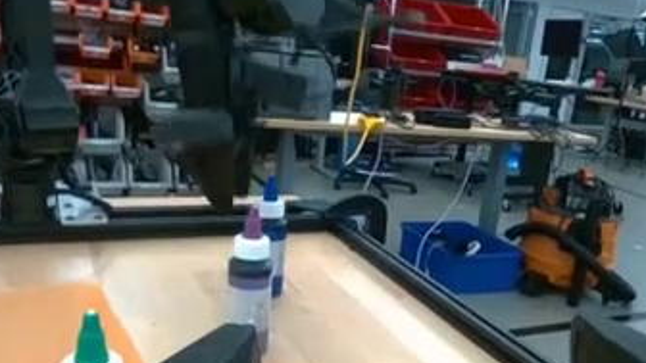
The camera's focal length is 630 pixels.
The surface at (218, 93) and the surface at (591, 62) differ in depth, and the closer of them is the surface at (218, 93).
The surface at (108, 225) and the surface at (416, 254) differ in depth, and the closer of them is the surface at (108, 225).
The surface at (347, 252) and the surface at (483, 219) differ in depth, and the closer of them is the surface at (347, 252).
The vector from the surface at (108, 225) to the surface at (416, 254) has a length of 2320 millimetres.
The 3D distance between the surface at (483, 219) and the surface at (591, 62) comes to 2618 millimetres.
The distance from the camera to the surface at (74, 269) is 635 millimetres.
